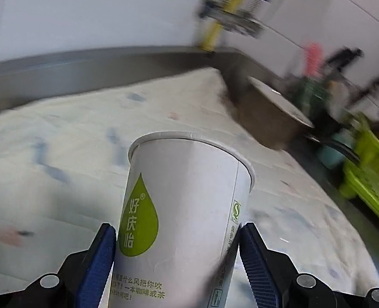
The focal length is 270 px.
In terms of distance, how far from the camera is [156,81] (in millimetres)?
458

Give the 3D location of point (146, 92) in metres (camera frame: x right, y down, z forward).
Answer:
(-0.074, -0.105, 0.445)

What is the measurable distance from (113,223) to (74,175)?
7.7cm

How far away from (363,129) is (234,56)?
1.305 feet

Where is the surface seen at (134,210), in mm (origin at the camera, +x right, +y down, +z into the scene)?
(-22, 23, 107)

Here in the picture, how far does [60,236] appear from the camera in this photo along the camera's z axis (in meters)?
0.234

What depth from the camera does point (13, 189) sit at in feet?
0.788

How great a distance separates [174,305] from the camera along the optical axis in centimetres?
8.8

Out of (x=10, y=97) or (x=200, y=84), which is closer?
(x=10, y=97)

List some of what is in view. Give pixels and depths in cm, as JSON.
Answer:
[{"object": "paper cup", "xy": [182, 241], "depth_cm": 9.7}]

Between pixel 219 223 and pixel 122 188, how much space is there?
0.769 feet

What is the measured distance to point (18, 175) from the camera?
0.840 feet

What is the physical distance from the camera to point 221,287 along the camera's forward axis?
0.333ft

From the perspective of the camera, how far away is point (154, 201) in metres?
0.104

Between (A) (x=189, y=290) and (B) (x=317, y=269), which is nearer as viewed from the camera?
(A) (x=189, y=290)

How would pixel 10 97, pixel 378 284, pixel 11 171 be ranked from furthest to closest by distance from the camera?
pixel 378 284, pixel 11 171, pixel 10 97

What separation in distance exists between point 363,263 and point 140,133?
0.505 metres

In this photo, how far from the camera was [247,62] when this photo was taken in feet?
2.319
